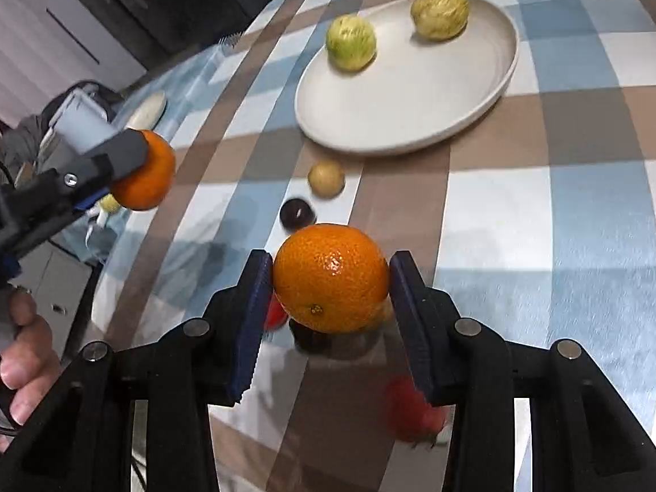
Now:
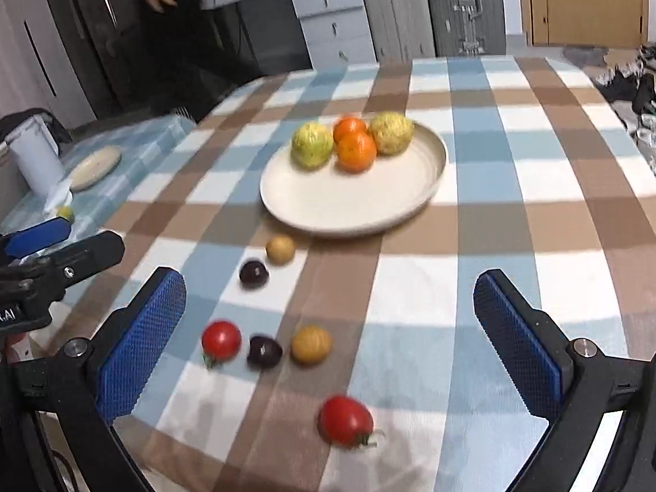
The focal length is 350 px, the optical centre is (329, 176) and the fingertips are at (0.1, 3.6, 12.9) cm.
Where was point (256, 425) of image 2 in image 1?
[308, 409]
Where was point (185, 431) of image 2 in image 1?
[237, 416]
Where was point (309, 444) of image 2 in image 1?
[370, 434]
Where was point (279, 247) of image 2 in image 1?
[321, 177]
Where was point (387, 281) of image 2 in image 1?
[461, 208]
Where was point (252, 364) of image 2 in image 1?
[302, 332]
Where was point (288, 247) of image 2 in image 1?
[332, 176]
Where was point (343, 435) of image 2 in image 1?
[407, 429]
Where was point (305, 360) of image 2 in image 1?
[360, 329]
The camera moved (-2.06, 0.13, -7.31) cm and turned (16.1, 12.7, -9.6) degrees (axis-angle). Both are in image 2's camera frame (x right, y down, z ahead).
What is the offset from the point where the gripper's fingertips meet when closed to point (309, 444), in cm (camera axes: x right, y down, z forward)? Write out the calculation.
Same point in image 1: (370, 434)
Lens distortion: large, but it has little effect on this depth
Without the rotation = (370, 434) rotated by (-16.1, -12.7, 9.6) degrees = (224, 635)
Disparity in y = 635 − 444 = 191 px
Pixels from centre = 635 − 176 = 459 px
Depth = (focal length × move down − pixels from centre × move ahead) / disparity = (350 × 0.13 − 459 × (-7.31)) / 191 = (45.5 − (-3355.29)) / 191 = 3400.79 / 191 = 17.8 cm
Right of the camera ≈ -1.3 cm
Down from the camera ≈ 17.5 cm
Offset = (right, down, depth) − fingertips = (-1.3, 17.5, 17.8) − (0.1, 3.6, 12.9) = (-1.4, 13.9, 4.9) cm
Between the fingers? no
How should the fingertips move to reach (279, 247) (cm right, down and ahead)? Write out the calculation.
Same point in image 1: (321, 177)
Lens distortion: small
Without the rotation = (321, 177) rotated by (-16.1, -12.7, 9.6) degrees = (231, 271)
Disparity in x = 231 − 279 = -48 px
Pixels from centre = 231 − 329 = -98 px
Depth = (focal length × move right − pixels from centre × move ahead) / disparity = (350 × (-2.06) − (-98) × (-7.31)) / (-48) = (-721 − 716.38) / (-48) = -1437.38 / (-48) = 29.9 cm
Right of the camera ≈ -4.4 cm
Down from the camera ≈ 6.2 cm
Offset = (right, down, depth) − fingertips = (-4.4, 6.2, 29.9) − (0.1, 3.6, 12.9) = (-4.5, 2.6, 17.0) cm
Between the fingers? no
